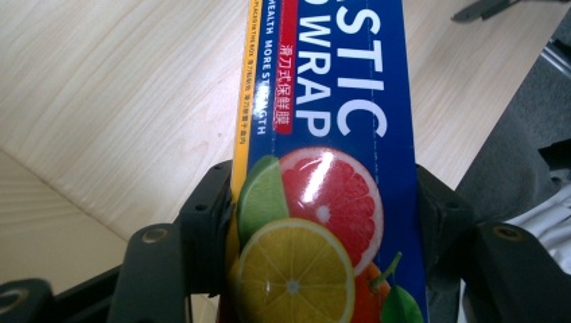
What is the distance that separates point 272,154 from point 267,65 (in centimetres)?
3.1

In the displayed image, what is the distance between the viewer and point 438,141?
0.316 m

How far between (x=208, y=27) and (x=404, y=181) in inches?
10.43

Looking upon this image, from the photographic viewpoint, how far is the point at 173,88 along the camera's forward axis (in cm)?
27.7

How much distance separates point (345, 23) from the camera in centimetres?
10.3

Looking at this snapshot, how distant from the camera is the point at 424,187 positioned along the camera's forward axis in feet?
0.270

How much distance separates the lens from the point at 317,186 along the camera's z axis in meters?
0.081

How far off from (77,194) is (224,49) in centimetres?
19.0

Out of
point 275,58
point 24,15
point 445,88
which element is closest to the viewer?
point 275,58

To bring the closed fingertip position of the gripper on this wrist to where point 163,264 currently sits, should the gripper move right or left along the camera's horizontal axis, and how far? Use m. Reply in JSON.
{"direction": "left", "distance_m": 0.034}

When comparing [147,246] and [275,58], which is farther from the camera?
[275,58]

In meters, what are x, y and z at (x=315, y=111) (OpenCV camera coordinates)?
(0.009, -0.016, 0.090)

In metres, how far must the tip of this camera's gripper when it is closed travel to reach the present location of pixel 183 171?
0.193

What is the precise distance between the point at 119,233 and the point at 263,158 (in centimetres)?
24.1

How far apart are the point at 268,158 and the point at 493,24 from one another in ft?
1.249

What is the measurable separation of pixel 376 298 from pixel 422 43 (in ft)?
1.047

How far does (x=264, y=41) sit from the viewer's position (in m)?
0.097

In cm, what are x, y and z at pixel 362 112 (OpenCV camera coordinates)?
(2.4, -1.5, 9.1)

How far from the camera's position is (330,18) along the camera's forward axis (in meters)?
0.104

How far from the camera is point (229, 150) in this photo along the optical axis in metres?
0.282

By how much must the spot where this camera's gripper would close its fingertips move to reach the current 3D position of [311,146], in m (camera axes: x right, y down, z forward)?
(-0.002, -0.012, -0.028)

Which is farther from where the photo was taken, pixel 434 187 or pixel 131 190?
pixel 131 190

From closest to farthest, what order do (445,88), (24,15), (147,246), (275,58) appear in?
(147,246) → (275,58) → (24,15) → (445,88)

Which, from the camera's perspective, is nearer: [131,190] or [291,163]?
[291,163]

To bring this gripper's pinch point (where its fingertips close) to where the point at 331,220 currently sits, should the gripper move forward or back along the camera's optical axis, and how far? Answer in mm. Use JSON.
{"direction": "back", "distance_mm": 35}

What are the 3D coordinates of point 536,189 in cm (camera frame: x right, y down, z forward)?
(36.4, 4.0, 42.0)

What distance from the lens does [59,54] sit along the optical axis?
0.261m
